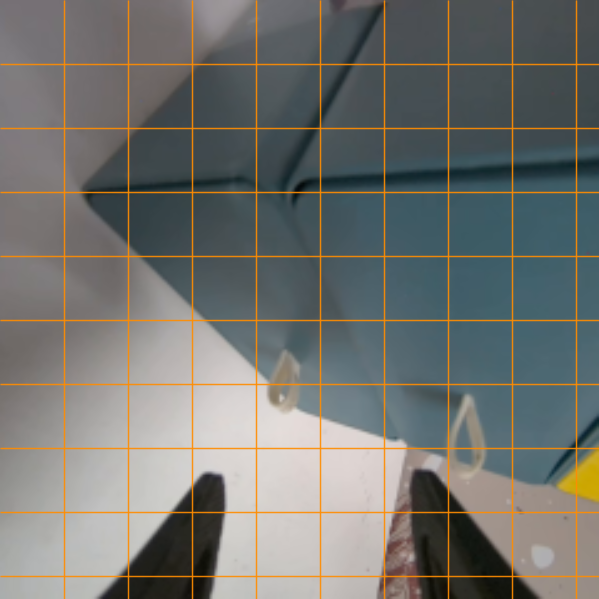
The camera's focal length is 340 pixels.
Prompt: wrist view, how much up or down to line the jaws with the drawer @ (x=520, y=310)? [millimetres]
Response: 52 millimeters up

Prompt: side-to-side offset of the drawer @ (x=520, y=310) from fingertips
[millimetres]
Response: 44 millimeters to the right

